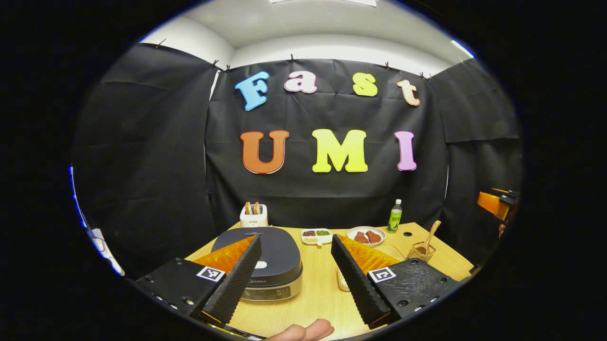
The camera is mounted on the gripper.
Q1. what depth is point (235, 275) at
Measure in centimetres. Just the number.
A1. 6.8

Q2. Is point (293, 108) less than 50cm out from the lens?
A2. no

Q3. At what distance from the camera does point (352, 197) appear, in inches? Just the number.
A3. 33.0

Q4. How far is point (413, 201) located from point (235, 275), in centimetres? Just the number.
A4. 105.2

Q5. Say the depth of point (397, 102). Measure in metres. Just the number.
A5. 0.810

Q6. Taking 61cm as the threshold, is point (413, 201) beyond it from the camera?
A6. yes

